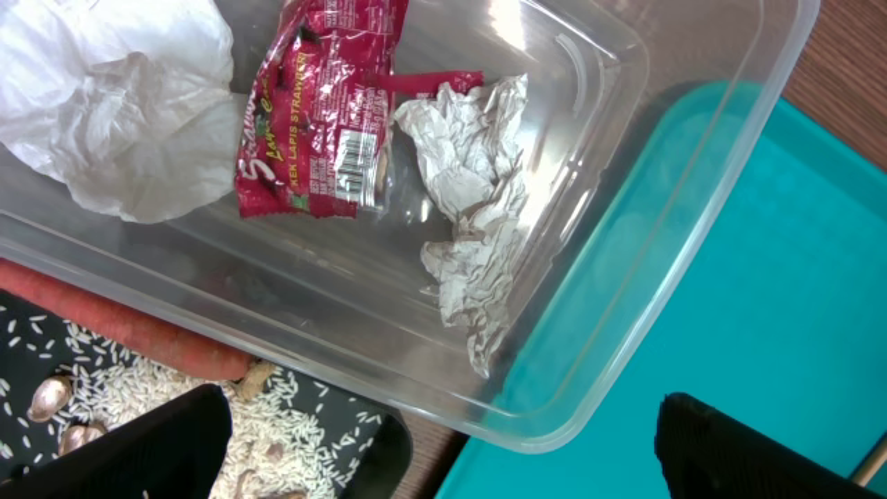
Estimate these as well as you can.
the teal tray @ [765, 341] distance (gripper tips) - 0.280 metres.
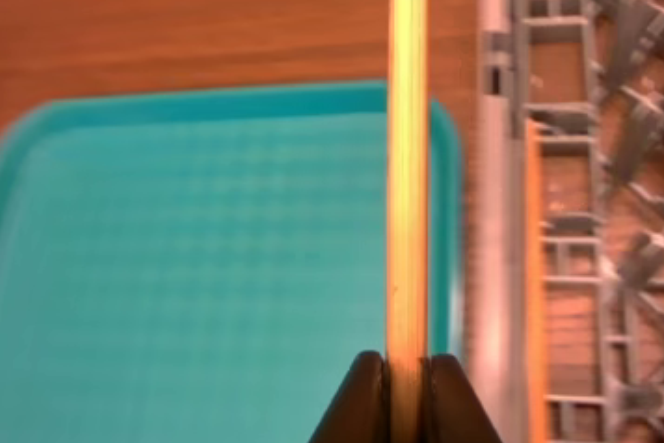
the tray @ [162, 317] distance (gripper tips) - 0.277 metres.
